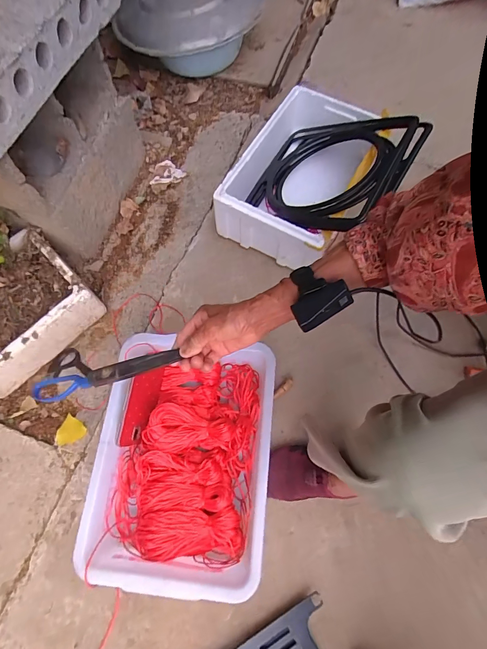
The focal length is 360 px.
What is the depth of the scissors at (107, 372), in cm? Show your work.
Opposite edges: (31, 397), (178, 349)
Actual size across the view ≈ 23.4 cm
Size in the image = √((178 - 31)² + (397 - 349)²) = 155 px
Depth = focal length × actual size / size in the image = 360 × 23.4 / 155 = 54.3 cm
